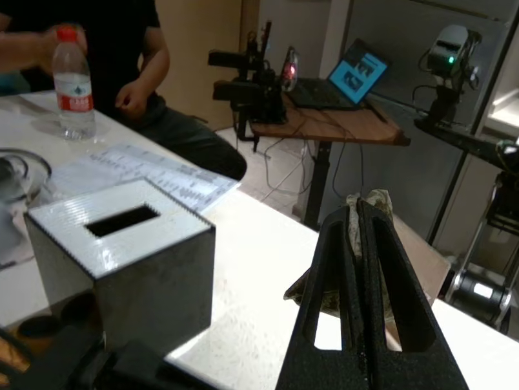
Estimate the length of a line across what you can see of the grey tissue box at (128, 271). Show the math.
Physical span ~ 19.4 cm
Edges: (46, 294), (214, 249)
Span in the image = sqrt((214 - 46)**2 + (294 - 249)**2) = 174 px
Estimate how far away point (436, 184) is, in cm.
163.1
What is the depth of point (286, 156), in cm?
274.5
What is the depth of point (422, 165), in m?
1.63
